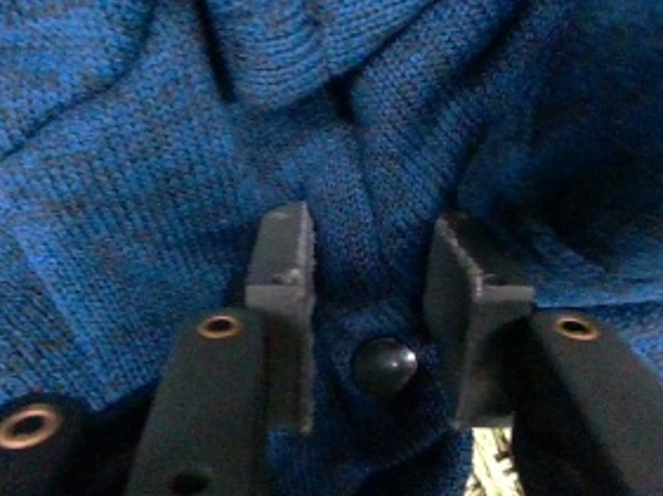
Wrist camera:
> 0.03 metres of clearance, enough for the dark button at (383, 362)?
yes
> Estimate the true distance between the blue knit at (57, 166) and the dark button at (383, 362). Give it in meters. Reply in plain English.
Just about 0.072 metres.
